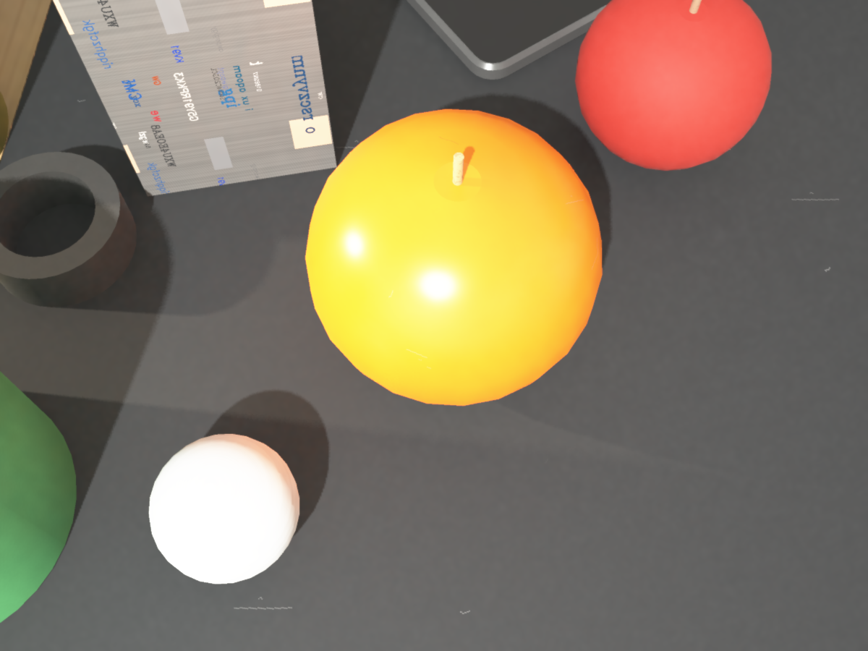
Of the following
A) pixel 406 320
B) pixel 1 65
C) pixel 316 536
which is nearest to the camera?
pixel 406 320

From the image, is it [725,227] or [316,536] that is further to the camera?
[725,227]

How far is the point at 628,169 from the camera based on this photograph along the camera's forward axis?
1.076 ft

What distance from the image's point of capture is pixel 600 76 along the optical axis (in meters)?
0.294

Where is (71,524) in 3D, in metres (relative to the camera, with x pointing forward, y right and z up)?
(0.272, -0.105, -0.058)

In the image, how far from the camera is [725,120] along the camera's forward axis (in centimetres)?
28.8

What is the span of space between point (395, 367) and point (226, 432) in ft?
0.231

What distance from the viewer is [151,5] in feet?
0.813

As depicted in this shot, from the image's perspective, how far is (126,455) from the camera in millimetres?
282

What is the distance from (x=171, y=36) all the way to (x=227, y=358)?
98mm

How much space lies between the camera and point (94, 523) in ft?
0.895

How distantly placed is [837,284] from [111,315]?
0.779 feet

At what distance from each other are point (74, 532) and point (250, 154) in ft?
0.429

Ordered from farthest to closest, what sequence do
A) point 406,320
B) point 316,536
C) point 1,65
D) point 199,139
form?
point 1,65
point 199,139
point 316,536
point 406,320

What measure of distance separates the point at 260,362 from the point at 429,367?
0.253 ft

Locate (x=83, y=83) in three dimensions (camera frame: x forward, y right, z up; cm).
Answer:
(34.3, -12.8, 8.9)

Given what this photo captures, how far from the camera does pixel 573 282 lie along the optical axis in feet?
0.790

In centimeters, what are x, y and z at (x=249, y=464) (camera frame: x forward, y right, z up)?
(24.3, -4.8, -3.6)

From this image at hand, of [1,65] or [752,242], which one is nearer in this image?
[752,242]

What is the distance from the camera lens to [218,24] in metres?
0.258

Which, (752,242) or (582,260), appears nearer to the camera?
(582,260)

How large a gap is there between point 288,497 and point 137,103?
12.6 cm

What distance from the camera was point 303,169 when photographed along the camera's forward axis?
32.4cm
